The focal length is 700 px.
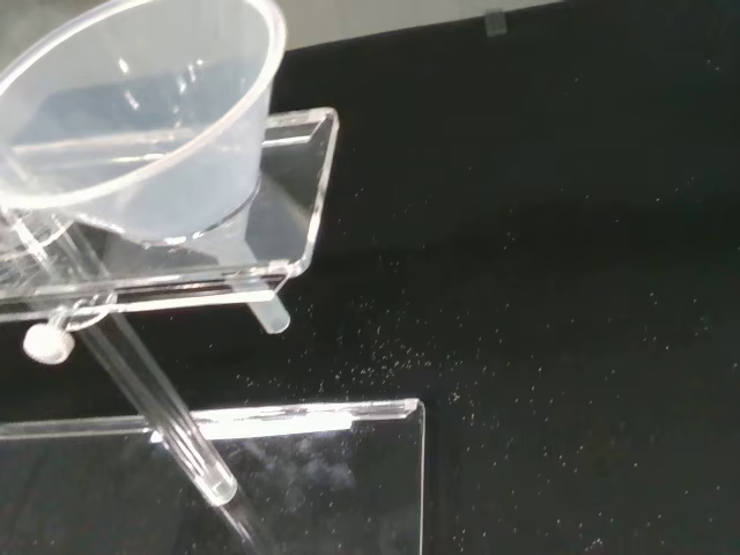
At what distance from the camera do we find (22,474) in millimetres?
382

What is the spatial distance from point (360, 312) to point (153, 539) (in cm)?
16.4

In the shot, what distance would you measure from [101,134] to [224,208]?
0.050 m

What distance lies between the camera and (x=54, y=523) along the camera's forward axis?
0.356 m

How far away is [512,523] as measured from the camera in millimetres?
313

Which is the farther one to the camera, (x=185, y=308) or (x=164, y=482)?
(x=185, y=308)

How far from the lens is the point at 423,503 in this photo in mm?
326

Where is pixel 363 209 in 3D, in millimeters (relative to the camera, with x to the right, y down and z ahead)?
(-7, -48, 490)

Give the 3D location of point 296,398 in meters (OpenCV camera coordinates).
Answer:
(-0.042, 0.065, 0.384)

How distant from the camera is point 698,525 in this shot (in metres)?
0.296

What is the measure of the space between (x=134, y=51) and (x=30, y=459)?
0.880 feet

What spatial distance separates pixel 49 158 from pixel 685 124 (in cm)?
42.3

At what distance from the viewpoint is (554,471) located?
0.326 m

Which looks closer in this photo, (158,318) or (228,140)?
(228,140)

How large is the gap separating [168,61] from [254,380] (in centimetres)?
22.4

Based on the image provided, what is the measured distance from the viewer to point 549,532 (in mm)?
306

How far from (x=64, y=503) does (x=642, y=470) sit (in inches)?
11.11

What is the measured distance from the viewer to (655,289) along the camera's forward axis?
1.278 ft

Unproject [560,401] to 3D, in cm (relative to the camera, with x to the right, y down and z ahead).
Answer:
(9.3, 6.1, 35.1)

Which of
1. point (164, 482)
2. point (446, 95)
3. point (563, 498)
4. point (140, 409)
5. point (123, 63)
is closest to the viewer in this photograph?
point (123, 63)

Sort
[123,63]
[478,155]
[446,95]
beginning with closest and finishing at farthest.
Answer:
1. [123,63]
2. [478,155]
3. [446,95]

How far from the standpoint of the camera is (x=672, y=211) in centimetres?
43.1

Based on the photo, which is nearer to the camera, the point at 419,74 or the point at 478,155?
the point at 478,155
